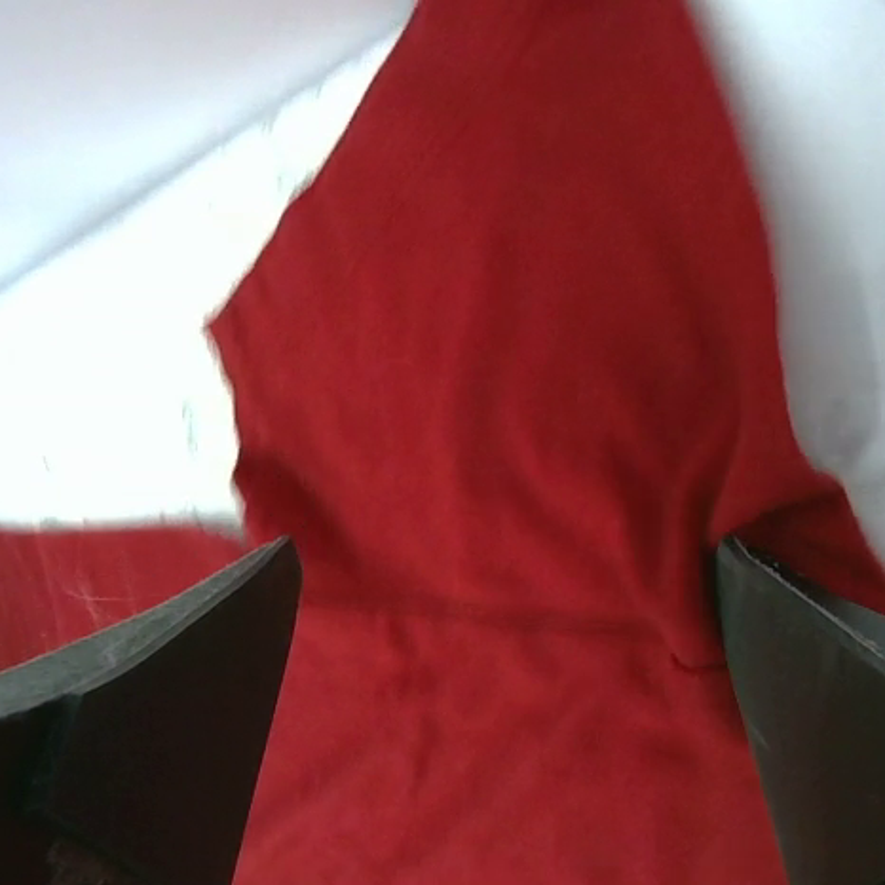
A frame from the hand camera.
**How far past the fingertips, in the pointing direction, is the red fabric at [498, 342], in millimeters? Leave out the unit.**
56

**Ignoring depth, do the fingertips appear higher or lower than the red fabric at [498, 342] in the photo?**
lower

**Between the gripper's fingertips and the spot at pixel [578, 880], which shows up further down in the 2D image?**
the spot at pixel [578, 880]

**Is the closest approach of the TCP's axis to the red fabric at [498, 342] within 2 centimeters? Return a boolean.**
true

